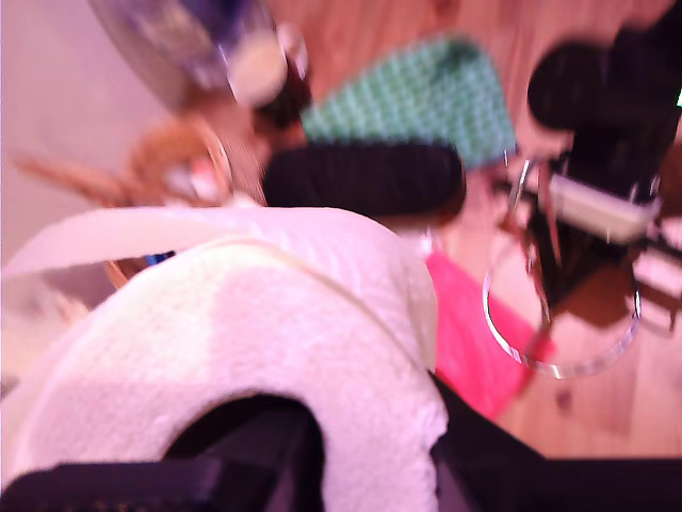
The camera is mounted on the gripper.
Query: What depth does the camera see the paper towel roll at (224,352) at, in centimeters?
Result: That's 9.4 centimeters.
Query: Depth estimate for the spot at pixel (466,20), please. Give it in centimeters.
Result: It's roughly 57.9 centimeters from the lens.
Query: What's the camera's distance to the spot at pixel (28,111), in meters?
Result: 0.570 meters from the camera.
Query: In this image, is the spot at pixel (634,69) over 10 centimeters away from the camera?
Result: yes
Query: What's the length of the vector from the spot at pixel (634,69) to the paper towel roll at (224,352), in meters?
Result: My estimate is 0.312 meters.
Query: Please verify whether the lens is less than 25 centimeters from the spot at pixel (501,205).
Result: no
